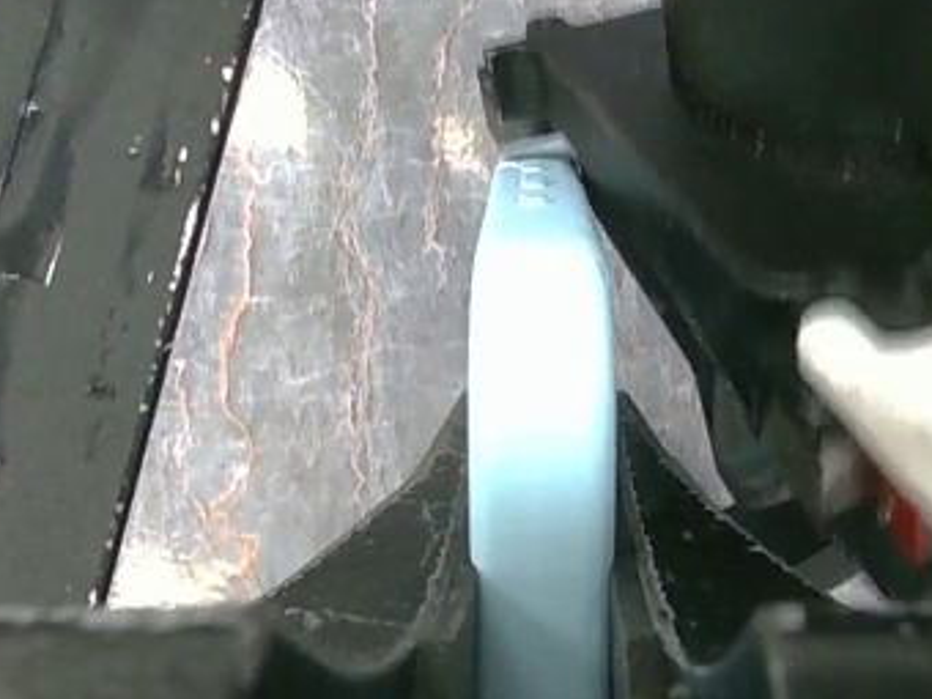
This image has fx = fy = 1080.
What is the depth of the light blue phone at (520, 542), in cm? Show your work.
Actual span ~ 1.2 cm
Opposite edges: (470, 542), (612, 542)
Apparent span = 612 - 470 = 142 px
Distance = focal length * actual span / apparent span = 1080 * 1.2 / 142 = 9.1 cm
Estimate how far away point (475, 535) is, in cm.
8.7
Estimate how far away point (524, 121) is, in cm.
14.1
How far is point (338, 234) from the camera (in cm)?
36.5
